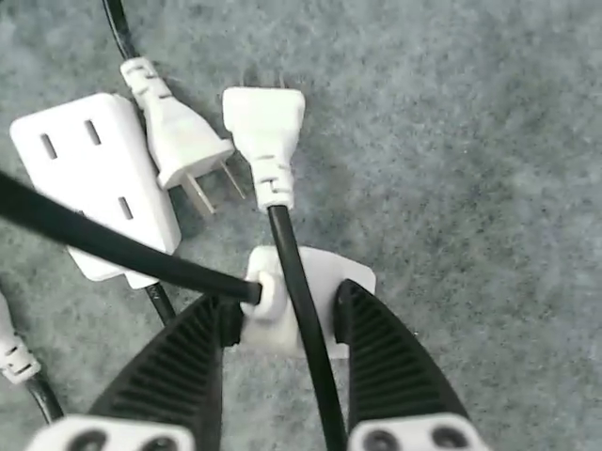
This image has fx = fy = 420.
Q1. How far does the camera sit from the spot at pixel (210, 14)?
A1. 13.9 centimetres

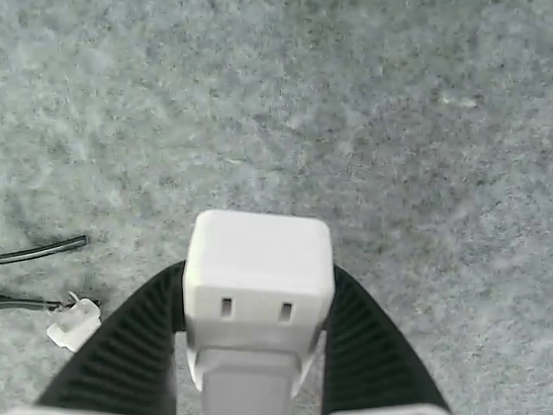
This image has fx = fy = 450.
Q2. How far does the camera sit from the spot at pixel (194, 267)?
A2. 10.7 centimetres

